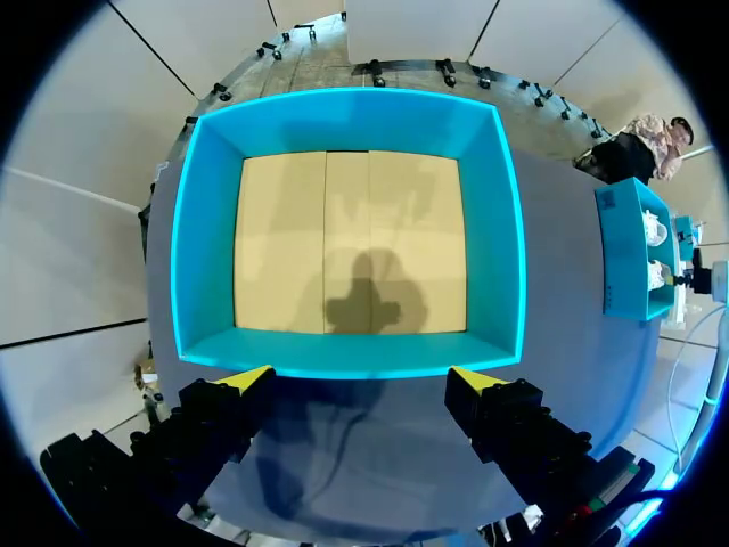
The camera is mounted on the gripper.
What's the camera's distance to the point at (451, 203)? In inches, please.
13.4

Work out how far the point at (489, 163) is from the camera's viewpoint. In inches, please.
9.6

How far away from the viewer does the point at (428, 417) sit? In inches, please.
13.6

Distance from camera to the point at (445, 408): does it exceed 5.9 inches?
Yes

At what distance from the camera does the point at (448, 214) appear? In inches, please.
13.4

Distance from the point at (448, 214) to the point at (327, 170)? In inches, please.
7.7

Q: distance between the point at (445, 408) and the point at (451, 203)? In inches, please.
13.1

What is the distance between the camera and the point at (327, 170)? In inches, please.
13.3

